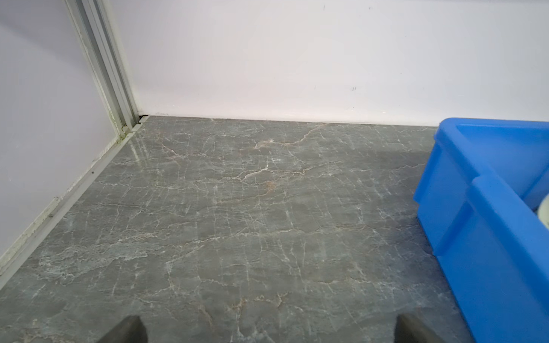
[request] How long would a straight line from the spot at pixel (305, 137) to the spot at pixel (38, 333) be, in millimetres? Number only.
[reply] 352
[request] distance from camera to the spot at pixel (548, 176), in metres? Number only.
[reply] 0.245
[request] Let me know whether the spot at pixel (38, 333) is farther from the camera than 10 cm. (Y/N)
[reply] Y
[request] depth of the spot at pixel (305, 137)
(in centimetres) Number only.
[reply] 39.5
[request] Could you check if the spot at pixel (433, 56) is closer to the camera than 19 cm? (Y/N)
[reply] N
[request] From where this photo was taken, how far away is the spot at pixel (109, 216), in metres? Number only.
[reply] 0.265
